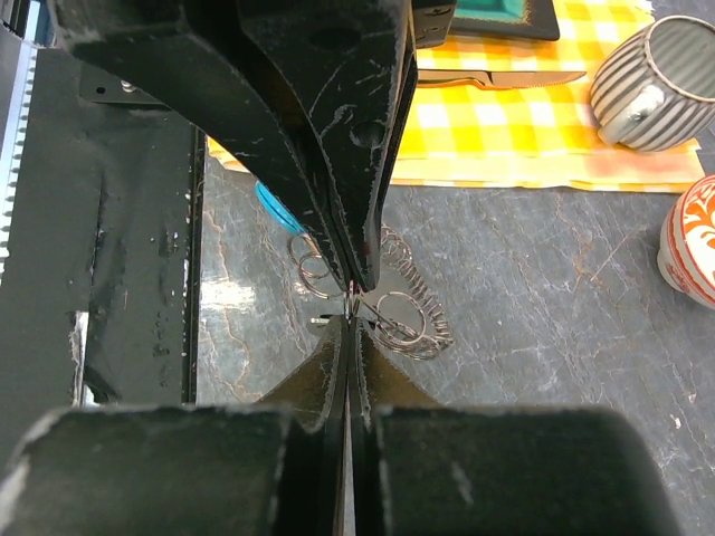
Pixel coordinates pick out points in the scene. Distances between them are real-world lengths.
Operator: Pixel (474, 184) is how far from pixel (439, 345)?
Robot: 13.8 centimetres
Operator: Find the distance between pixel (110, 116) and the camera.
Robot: 32.4 centimetres
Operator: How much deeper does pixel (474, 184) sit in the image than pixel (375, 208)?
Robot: 23.1 centimetres
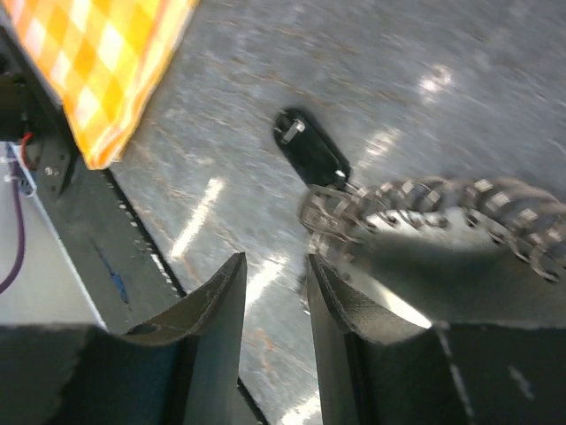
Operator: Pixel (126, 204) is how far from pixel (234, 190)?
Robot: 12.0 centimetres
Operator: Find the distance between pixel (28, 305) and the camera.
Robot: 44.7 centimetres
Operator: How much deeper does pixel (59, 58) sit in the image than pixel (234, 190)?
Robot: 8.5 centimetres
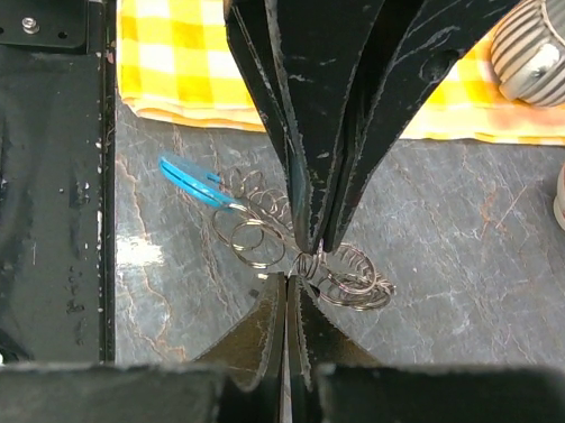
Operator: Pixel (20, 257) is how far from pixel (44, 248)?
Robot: 1.4 centimetres
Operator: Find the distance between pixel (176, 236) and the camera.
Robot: 30.1 centimetres
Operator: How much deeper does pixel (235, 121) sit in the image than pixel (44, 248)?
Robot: 5.8 centimetres
